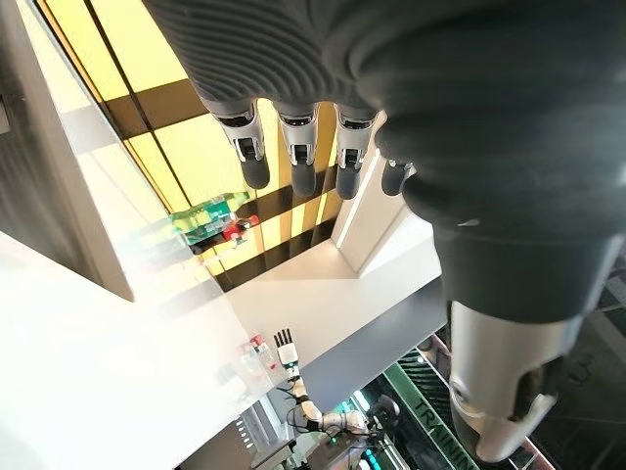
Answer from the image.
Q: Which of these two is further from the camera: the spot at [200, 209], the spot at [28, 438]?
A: the spot at [200, 209]
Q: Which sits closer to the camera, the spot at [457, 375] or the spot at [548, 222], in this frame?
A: the spot at [548, 222]
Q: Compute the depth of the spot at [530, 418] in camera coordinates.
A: 9.1 cm
